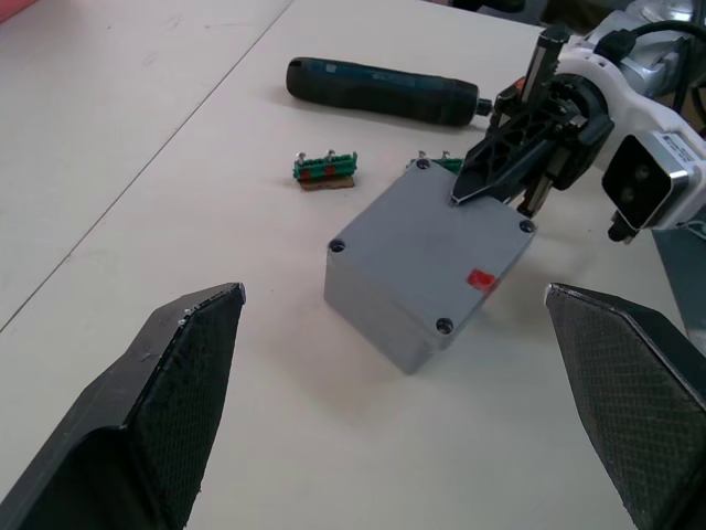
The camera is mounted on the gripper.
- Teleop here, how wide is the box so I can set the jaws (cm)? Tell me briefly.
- Roughly 7.1 cm.
